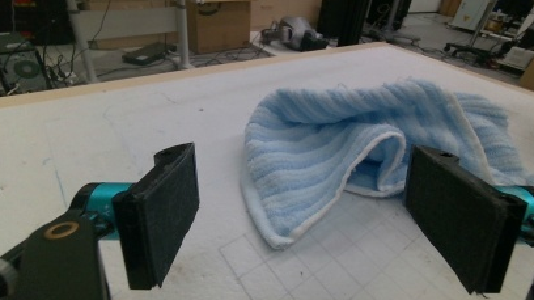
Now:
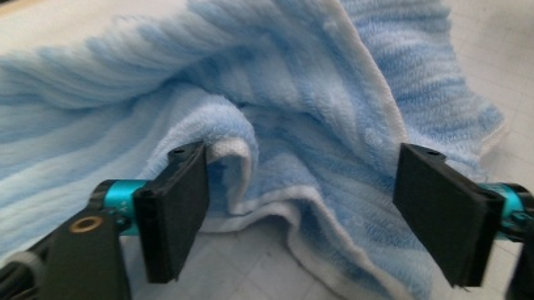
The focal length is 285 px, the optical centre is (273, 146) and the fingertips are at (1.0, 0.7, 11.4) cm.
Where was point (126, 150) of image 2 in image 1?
[316, 148]
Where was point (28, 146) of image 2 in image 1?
[271, 132]
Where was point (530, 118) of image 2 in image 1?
out of view
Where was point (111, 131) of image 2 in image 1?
[308, 137]
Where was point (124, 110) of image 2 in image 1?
[315, 129]
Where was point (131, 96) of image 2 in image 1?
[325, 122]
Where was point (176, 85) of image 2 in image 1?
[349, 122]
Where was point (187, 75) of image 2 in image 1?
[356, 118]
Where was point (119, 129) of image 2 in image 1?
[312, 137]
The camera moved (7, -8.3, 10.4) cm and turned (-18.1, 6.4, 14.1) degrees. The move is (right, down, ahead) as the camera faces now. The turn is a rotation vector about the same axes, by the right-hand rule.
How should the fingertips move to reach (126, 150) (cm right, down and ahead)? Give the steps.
Match in image 1: (316, 148)
Lens distortion: small
With the camera's turn undone = (316, 148) rotated by (18.1, -6.4, -14.1) degrees = (273, 49)
Parallax in x = 273 - 126 = 147 px
Pixels from centre = 273 - 273 = 0 px
Depth = (focal length · move right - pixels from centre · move ahead) / parallax = (285 · 7 - 0 · 10.4) / 147 = (1995 - 0) / 147 = 1995 / 147 = 13.6 cm
Right of the camera = (x - centre x) · depth / focal length = (126 - 273) · 13.6 / 285 = -7.0 cm
Down from the camera = (y - centre y) · depth / focal length = (150 - 146) · 13.6 / 285 = 0.2 cm
Offset = (right, down, depth) - fingertips = (-7.0, 0.2, 13.6) - (1.0, 0.7, 11.4) = (-8.0, -0.5, 2.2) cm
Between the fingers? no
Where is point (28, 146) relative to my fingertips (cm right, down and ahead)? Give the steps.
Match in image 1: (271, 132)
Lens distortion: small
With the camera's turn undone = (271, 132) rotated by (18.1, -6.4, -14.1) degrees = (223, 43)
Parallax in x = 223 - 28 = 195 px
Pixels from centre = 223 - 273 = -50 px
Depth = (focal length · move right - pixels from centre · move ahead) / parallax = (285 · 7 - (-50) · 10.4) / 195 = (1995 - (-520)) / 195 = 2515 / 195 = 12.9 cm
Right of the camera = (x - centre x) · depth / focal length = (28 - 273) · 12.9 / 285 = -11.1 cm
Down from the camera = (y - centre y) · depth / focal length = (146 - 146) · 12.9 / 285 = 0.0 cm
Offset = (right, down, depth) - fingertips = (-11.1, 0.0, 12.9) - (1.0, 0.7, 11.4) = (-12.1, -0.7, 1.5) cm
Between the fingers? no
